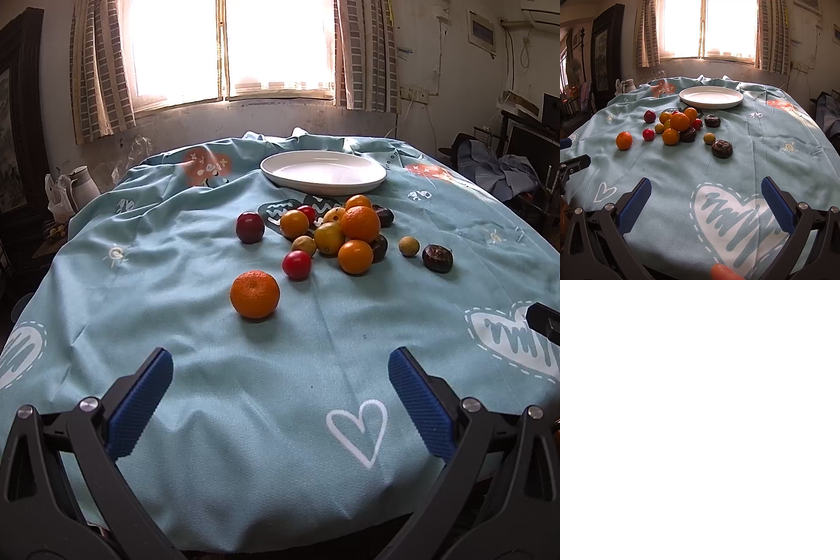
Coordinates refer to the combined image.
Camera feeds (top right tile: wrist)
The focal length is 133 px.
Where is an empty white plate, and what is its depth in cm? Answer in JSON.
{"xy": [711, 97], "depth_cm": 54.1}
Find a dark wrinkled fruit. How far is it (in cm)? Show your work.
Location: (722, 149)
Edges: (711, 146), (732, 152)
Size in pixels = sqrt((732 - 711)**2 + (152 - 146)**2) = 22 px
Physical size ~ 4.4 cm
Depth = focal length * physical size / size in pixels = 133 * 4.4 / 22 = 26.6 cm
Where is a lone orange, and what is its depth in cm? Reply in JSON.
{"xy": [624, 140], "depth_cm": 26.3}
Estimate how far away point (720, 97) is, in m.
0.545
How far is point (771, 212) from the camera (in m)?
0.151
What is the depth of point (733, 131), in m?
0.324
